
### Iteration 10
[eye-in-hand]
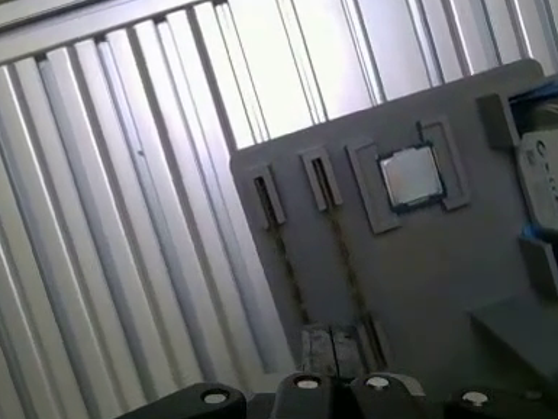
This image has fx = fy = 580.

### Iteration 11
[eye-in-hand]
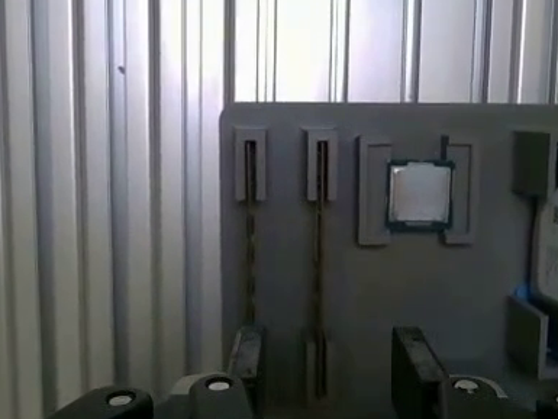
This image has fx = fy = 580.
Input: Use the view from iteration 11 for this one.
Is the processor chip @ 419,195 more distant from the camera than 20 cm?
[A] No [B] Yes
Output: [B]
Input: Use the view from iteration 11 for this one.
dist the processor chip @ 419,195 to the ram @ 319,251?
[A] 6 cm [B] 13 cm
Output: [A]
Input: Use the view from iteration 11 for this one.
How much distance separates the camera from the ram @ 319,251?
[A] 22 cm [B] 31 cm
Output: [B]
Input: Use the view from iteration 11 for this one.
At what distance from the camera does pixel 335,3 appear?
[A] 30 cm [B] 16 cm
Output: [A]
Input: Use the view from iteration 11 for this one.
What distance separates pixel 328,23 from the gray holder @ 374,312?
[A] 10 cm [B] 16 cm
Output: [B]
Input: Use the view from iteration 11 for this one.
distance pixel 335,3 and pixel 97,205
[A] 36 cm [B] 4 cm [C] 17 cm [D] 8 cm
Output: [C]
